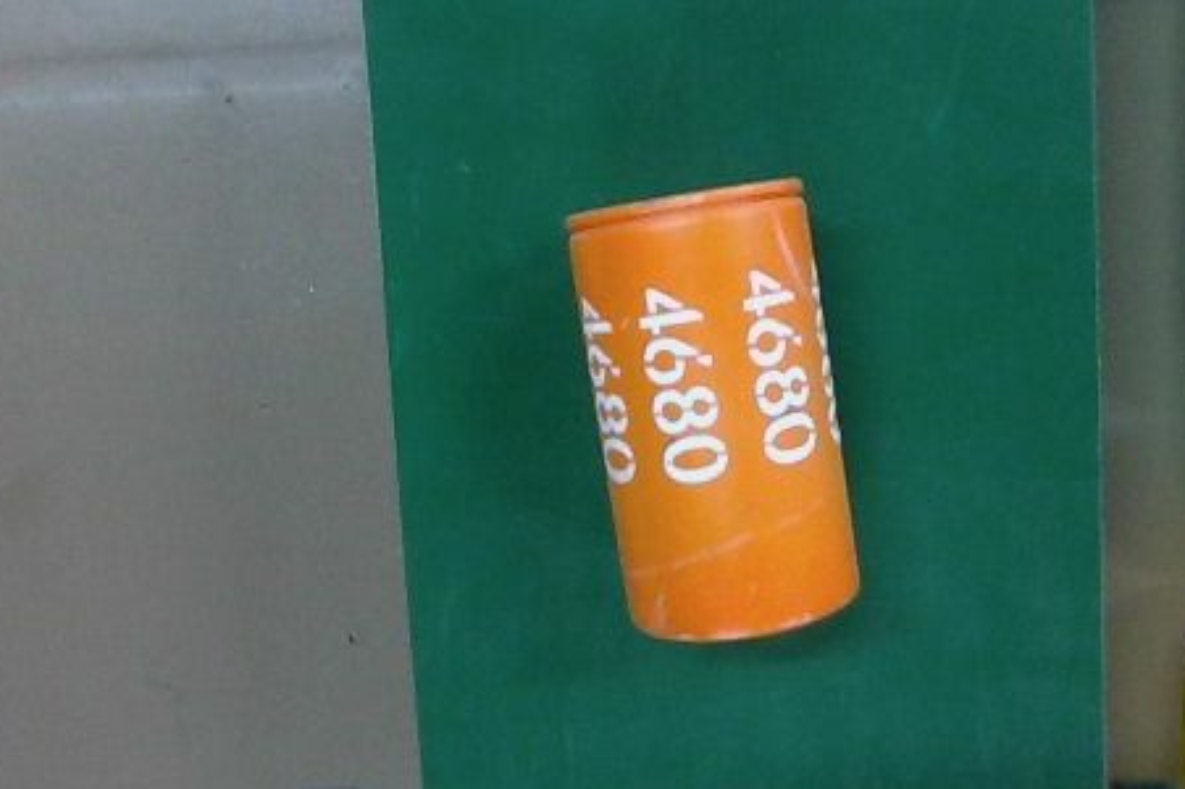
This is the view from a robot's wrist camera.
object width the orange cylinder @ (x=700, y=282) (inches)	1.8
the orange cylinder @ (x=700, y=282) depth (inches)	8.5
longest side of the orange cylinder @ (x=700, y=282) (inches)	3.2
